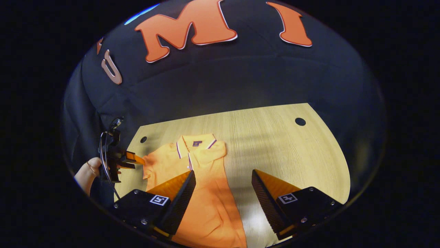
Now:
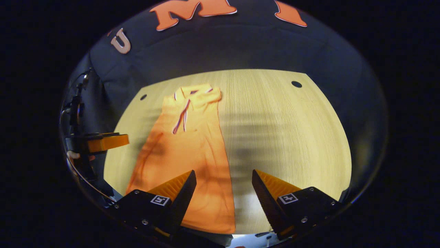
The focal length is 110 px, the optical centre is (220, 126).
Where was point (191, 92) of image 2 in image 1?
[194, 143]
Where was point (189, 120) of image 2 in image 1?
[197, 177]
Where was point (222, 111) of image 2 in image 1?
[229, 167]
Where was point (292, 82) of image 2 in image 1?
[295, 119]
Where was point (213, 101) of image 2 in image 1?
[219, 158]
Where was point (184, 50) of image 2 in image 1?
[181, 91]
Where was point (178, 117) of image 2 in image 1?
hidden
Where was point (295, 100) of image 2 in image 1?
[300, 143]
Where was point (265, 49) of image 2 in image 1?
[268, 85]
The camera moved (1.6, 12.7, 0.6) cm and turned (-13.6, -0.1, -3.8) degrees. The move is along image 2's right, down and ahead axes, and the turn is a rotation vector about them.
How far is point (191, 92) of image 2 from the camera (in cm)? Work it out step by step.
Same point in image 1: (194, 143)
Lens distortion: too large to triangulate
Depth ≈ 45.6 cm
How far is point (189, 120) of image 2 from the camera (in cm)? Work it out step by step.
Same point in image 1: (197, 177)
Lens distortion: too large to triangulate
Depth ≈ 35.4 cm
